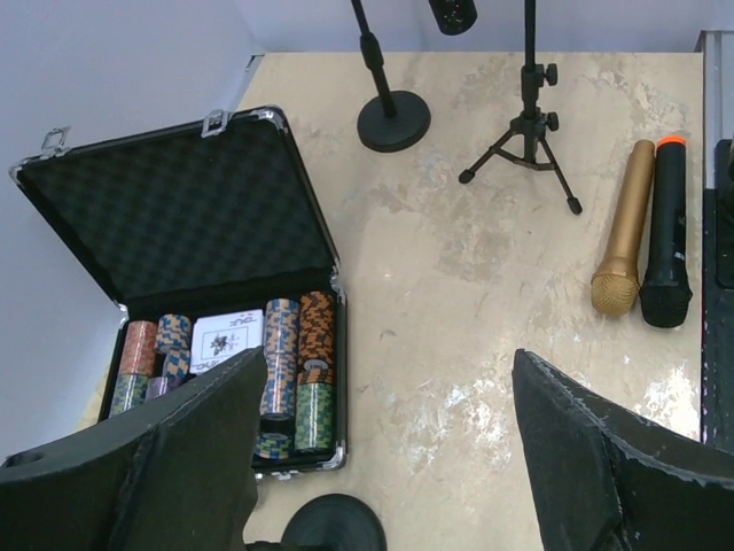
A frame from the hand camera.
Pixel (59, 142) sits 0.534 metres from the camera.
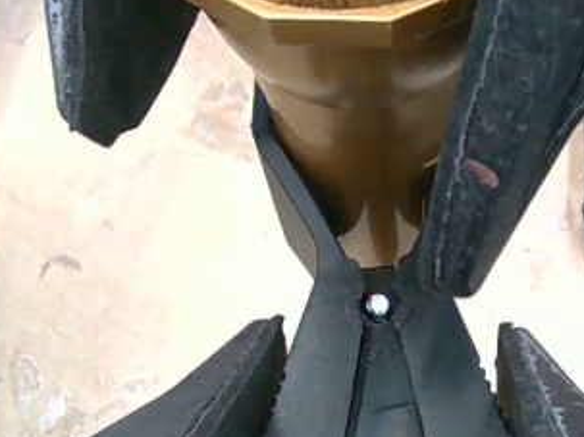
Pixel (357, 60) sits 0.087 metres from the camera.
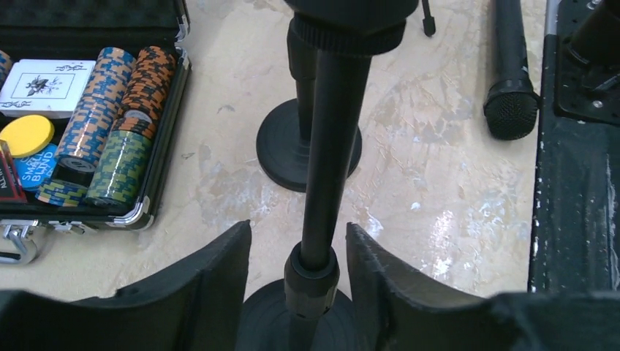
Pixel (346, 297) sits 0.266 metres from the camera.
